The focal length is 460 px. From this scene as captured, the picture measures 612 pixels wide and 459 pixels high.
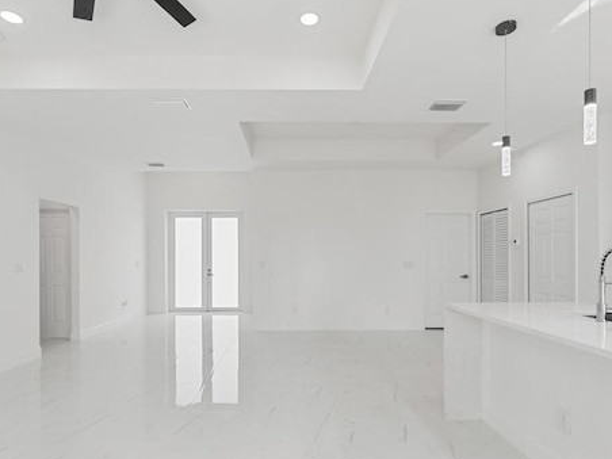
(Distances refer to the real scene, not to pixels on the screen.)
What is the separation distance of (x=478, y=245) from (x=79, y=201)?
6101 mm

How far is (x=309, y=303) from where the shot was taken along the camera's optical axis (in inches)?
292

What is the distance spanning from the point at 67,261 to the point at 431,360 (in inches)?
210

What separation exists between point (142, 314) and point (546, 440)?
7887mm

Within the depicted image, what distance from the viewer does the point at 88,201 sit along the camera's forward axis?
6.89 m

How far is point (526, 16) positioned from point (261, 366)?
4040mm

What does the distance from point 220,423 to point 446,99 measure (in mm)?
3299

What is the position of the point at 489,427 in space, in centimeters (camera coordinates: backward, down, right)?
(-327, 145, 134)

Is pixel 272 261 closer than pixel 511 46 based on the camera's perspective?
No

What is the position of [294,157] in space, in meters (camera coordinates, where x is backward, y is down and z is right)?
(-6.65, -1.03, -0.17)

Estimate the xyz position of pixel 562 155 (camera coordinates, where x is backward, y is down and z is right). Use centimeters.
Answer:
(-505, -82, 284)

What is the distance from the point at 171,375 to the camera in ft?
15.3

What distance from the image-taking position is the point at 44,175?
226 inches

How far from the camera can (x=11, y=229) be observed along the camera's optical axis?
16.7 feet

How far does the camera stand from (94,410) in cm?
361

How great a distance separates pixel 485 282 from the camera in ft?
23.3

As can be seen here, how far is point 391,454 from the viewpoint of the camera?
281cm

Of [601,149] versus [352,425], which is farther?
[601,149]

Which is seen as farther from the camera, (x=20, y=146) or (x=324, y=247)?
(x=324, y=247)

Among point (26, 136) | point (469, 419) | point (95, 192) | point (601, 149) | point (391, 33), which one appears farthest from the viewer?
point (95, 192)

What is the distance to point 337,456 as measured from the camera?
110 inches

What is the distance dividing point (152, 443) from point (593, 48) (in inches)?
156

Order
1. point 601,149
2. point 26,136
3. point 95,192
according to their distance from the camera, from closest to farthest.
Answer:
point 601,149
point 26,136
point 95,192
